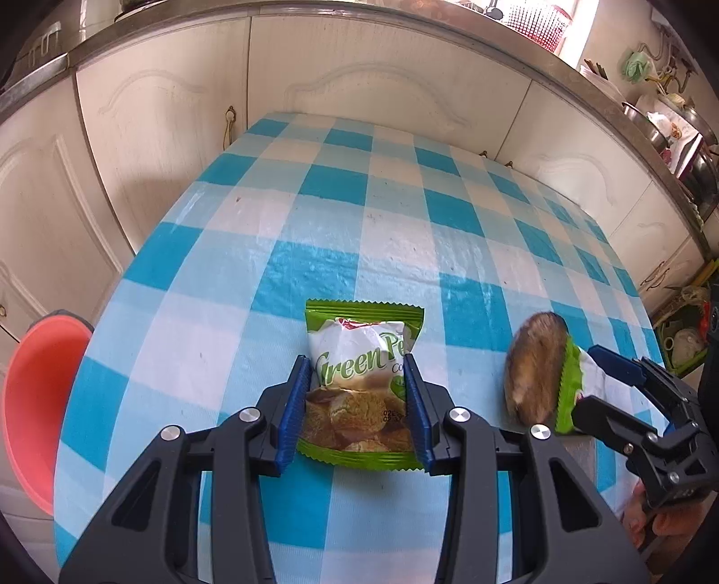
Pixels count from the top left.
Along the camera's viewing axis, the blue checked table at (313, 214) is 198 mm out.
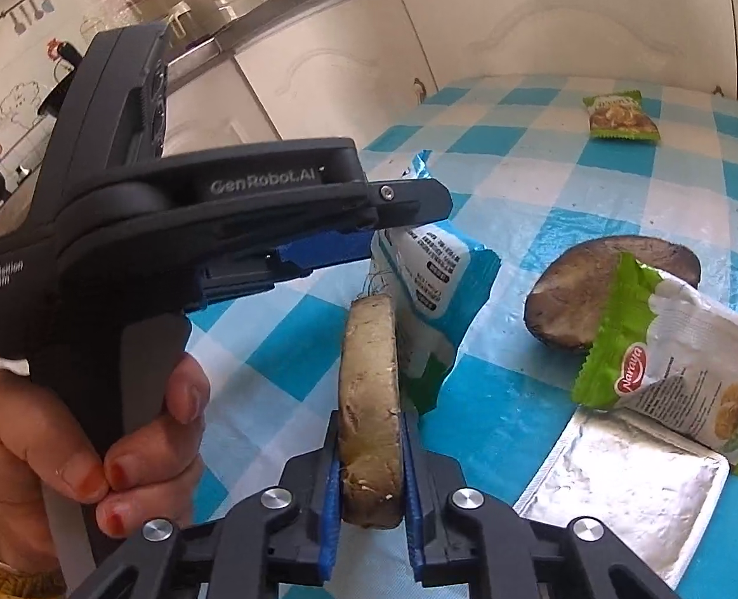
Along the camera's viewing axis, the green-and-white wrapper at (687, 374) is 93 mm out.
